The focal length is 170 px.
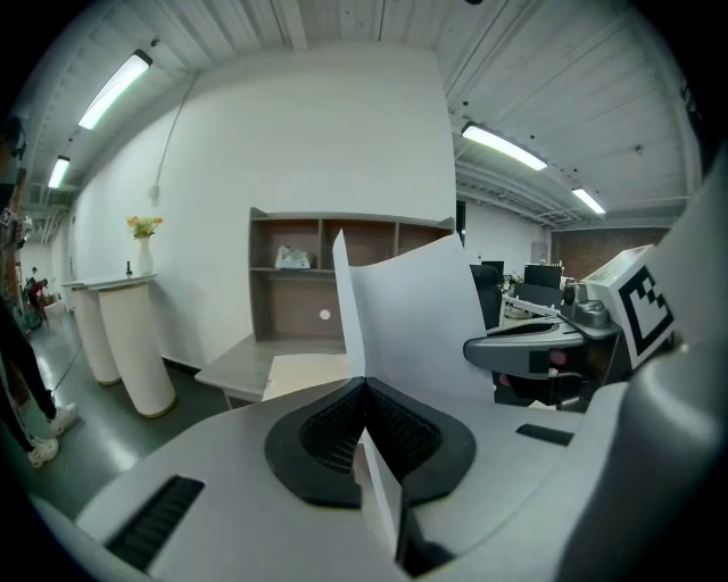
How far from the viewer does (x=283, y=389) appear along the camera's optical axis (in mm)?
433

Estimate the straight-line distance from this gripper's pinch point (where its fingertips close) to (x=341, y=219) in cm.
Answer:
65.2

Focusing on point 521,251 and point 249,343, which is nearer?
point 249,343

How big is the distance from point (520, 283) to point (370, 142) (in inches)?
109.38

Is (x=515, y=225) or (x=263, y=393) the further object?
(x=515, y=225)

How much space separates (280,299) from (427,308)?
808 mm

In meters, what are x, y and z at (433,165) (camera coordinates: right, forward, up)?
(0.368, 0.741, 0.664)

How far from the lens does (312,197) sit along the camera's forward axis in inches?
29.49

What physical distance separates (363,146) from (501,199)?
401.7 cm

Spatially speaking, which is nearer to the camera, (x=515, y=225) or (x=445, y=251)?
(x=445, y=251)

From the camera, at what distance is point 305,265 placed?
2.176 feet

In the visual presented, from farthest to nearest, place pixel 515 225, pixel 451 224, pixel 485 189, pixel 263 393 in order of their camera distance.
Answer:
1. pixel 515 225
2. pixel 485 189
3. pixel 451 224
4. pixel 263 393

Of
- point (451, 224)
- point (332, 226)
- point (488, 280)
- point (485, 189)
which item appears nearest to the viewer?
point (451, 224)

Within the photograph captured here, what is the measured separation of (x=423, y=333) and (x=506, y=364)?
0.258ft

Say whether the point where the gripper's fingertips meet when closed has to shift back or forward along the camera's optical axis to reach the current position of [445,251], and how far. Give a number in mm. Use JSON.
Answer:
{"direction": "forward", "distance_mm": 57}

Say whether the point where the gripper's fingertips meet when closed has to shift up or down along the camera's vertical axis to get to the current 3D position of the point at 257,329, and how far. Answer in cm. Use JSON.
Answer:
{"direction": "down", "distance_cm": 11.9}

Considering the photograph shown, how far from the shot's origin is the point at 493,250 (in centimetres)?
341.2

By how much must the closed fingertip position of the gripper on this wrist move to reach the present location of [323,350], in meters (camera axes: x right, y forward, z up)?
(-0.178, 0.591, -0.197)

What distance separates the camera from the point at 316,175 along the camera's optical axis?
2.399ft

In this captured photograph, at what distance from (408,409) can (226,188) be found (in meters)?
1.17

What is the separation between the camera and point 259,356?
59.4cm

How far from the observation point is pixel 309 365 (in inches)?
22.59

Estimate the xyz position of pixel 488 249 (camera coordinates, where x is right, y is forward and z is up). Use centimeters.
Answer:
(289.2, 340.5, 99.0)

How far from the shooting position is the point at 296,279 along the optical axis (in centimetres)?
79.8

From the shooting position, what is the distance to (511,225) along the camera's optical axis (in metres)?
3.33

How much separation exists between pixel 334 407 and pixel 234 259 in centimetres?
99.3

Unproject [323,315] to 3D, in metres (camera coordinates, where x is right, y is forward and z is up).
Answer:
(-0.198, 0.838, -0.116)
